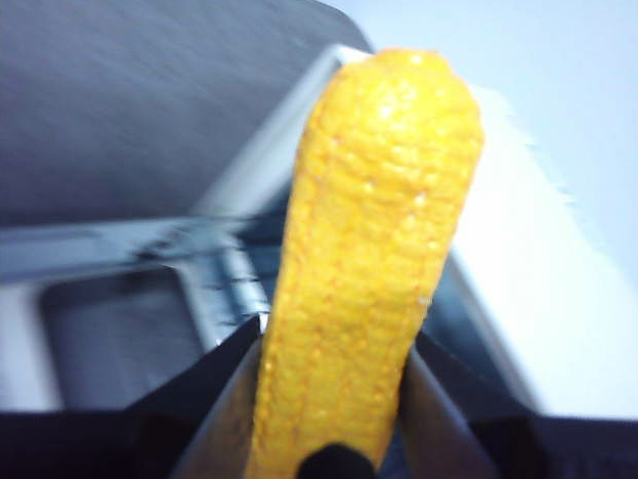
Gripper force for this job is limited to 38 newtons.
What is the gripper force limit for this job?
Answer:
The gripper force limit is 38 newtons.
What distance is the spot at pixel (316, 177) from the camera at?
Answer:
9.0 cm
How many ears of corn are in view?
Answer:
There is one ear of corn.
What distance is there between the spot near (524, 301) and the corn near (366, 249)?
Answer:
15.4 cm
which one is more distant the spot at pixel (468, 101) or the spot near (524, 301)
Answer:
the spot near (524, 301)
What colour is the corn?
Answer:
The corn is yellow.
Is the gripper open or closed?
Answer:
Closed around an object.
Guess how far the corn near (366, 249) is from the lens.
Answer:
9.1 cm
